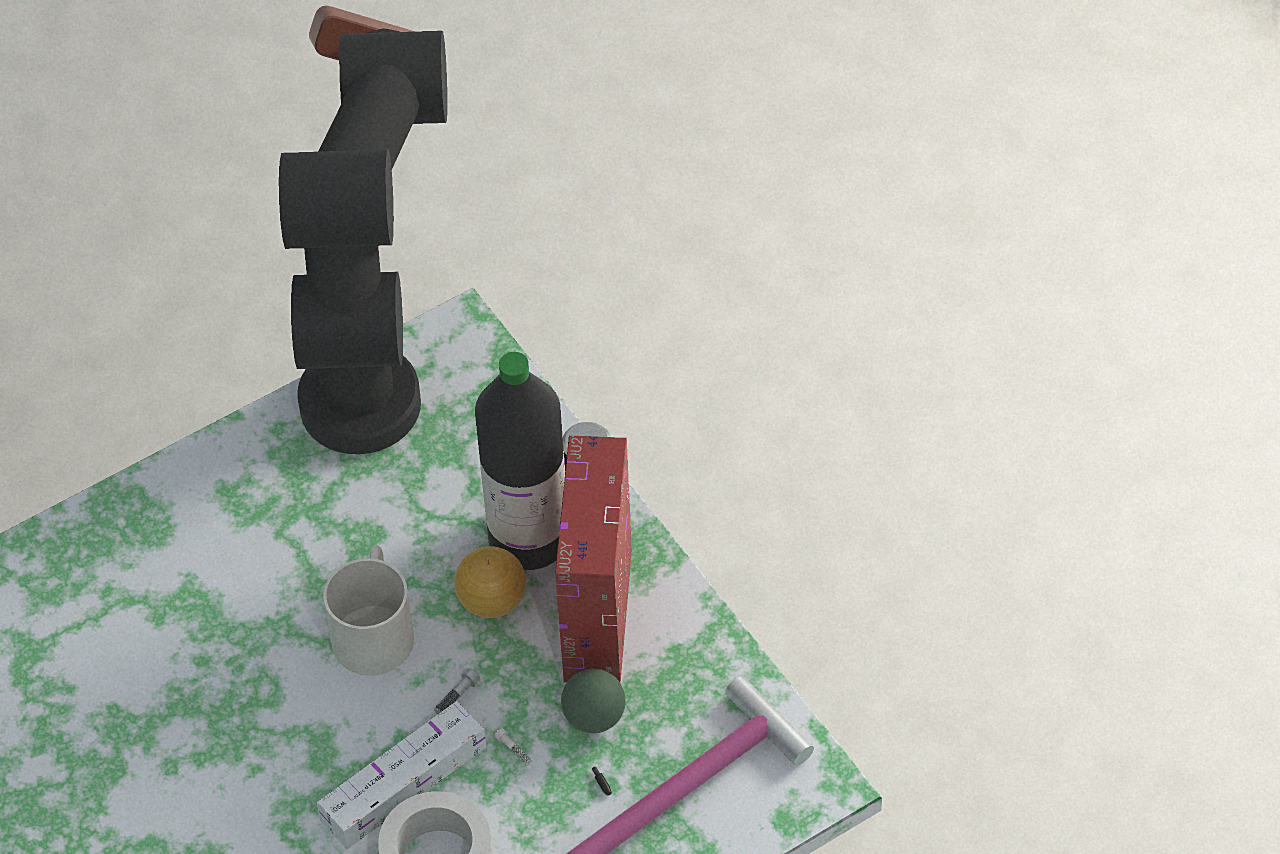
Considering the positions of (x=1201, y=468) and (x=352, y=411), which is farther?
(x=1201, y=468)

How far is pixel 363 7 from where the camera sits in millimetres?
5073

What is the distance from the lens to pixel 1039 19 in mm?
5029

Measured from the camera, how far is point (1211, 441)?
458.6 cm

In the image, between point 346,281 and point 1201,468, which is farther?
point 1201,468

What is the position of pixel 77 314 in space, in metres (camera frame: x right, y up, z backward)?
(-0.769, 0.154, -4.755)

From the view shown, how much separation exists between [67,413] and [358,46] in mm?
1058

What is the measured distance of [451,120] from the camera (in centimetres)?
494.3

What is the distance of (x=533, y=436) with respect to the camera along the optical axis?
353.9cm

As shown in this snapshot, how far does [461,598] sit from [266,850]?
339 mm

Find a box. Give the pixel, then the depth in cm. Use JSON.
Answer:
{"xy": [594, 555], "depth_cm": 348.6}

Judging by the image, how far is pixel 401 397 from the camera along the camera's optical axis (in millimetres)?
3823

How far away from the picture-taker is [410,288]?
476.8 cm

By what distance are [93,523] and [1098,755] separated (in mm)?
1314

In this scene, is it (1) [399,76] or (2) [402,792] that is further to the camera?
(1) [399,76]

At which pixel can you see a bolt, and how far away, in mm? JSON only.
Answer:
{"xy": [507, 741], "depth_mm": 3593}

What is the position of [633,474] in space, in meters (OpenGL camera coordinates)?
(-0.009, -0.062, -4.577)

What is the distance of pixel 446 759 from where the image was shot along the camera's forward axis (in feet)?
11.67

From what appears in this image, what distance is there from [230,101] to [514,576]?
60.17 inches
